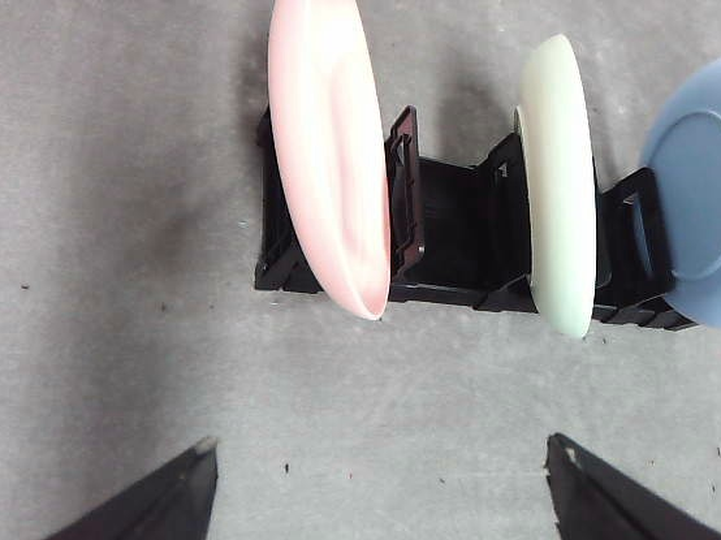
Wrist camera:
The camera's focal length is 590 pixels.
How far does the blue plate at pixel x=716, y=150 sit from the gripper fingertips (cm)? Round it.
40
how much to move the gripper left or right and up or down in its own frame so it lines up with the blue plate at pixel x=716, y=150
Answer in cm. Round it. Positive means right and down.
(23, -3)
